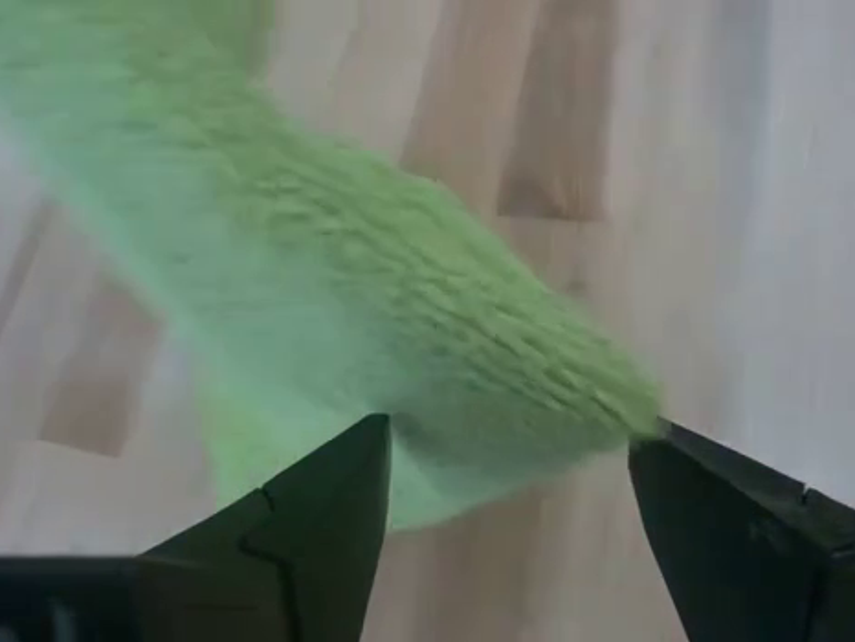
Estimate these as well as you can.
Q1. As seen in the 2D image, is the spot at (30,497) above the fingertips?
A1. No.

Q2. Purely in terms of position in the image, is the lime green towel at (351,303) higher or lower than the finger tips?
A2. Higher.

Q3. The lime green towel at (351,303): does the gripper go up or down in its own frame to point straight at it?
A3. up

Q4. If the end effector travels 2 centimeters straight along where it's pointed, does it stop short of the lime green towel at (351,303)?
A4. No.

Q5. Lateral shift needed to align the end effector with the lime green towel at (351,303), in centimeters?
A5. left by 2.9

